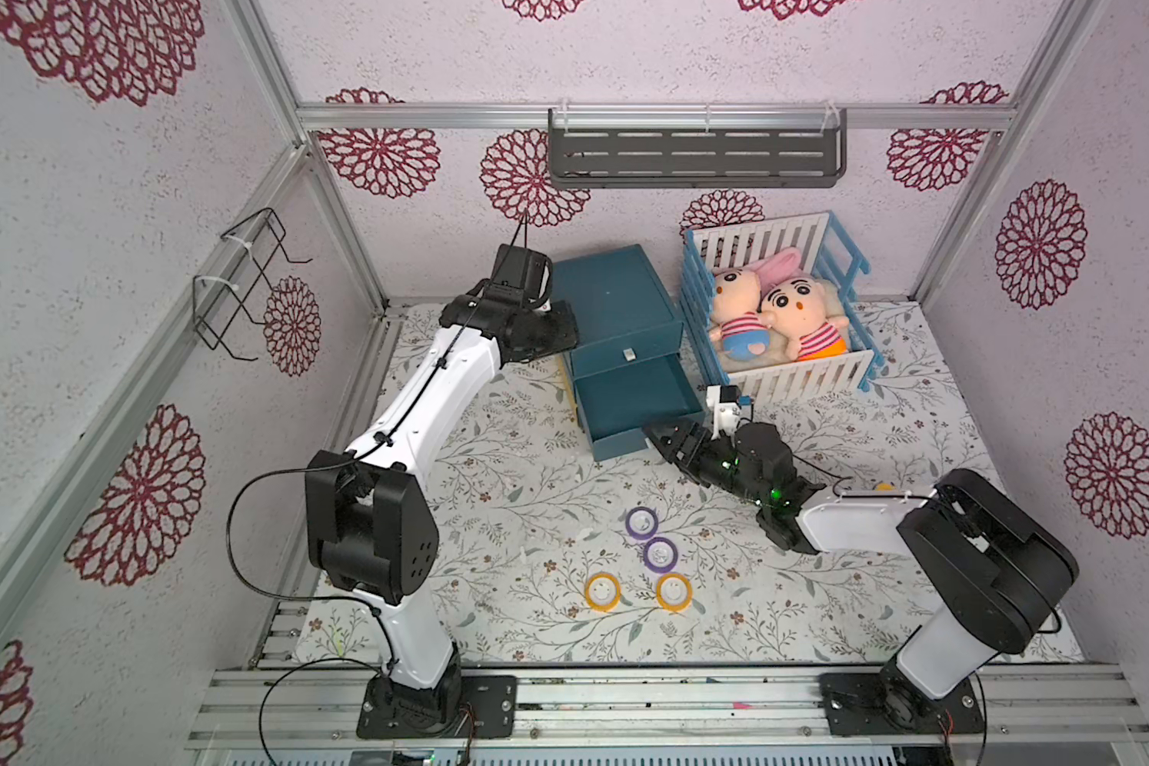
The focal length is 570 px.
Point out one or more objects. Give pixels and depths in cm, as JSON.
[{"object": "plush doll orange striped shirt", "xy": [797, 308], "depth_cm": 102.0}, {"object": "plush doll blue striped shirt", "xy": [747, 338], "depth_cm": 103.8}, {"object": "aluminium base rail", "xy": [750, 705], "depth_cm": 76.8}]
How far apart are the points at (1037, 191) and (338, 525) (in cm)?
110.9
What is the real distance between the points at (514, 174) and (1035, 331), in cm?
93.8
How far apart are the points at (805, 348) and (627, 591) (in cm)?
52.0
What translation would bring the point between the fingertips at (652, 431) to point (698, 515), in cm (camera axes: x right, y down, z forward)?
7.8, 14.3, 5.4
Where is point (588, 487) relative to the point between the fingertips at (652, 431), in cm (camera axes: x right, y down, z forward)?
-10.3, 10.7, 8.9
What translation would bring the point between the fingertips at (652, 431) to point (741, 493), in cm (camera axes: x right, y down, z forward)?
11.2, 6.6, -11.6
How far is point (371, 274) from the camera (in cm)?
120.9
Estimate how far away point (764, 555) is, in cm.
89.0
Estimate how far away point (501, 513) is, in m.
0.936
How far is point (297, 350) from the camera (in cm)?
99.1
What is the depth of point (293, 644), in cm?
81.7
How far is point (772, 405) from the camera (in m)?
1.067
